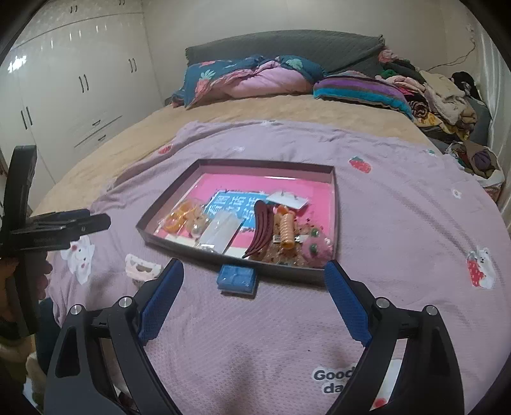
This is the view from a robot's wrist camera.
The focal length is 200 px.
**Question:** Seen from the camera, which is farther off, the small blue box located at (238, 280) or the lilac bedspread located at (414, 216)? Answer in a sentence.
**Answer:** Looking at the small blue box located at (238, 280) and the lilac bedspread located at (414, 216), the one further back is the lilac bedspread.

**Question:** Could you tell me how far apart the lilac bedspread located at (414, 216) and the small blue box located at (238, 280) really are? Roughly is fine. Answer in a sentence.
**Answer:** The real-world distance between the lilac bedspread located at (414, 216) and the small blue box located at (238, 280) is approximately 31 centimeters.

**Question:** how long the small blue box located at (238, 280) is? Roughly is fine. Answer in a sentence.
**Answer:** Tip to tip, the small blue box located at (238, 280) measures about 4 centimeters.

